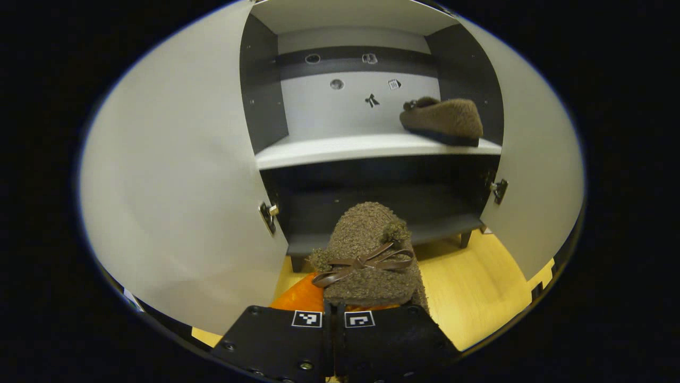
### Which has more distance from the camera: the spot at pixel (194, 210) or the shelf @ (341, 148)?
(A) the spot at pixel (194, 210) (B) the shelf @ (341, 148)
B

### Need to know the nearer one: the spot at pixel (436, 278) or the spot at pixel (321, 68).
(A) the spot at pixel (321, 68) (B) the spot at pixel (436, 278)
B

### Say the depth of the spot at pixel (250, 178).
(A) 33.8 inches (B) 17.1 inches (C) 8.6 inches (D) 4.4 inches
C

### Checking: how far is the spot at pixel (312, 196) from my camera right now?
(A) 20.0 inches (B) 2.6 inches (C) 10.1 inches (D) 5.1 inches
A

### Determine whether the spot at pixel (338, 138) is positioned farther from the camera than the spot at pixel (196, 219).
(A) No (B) Yes
B

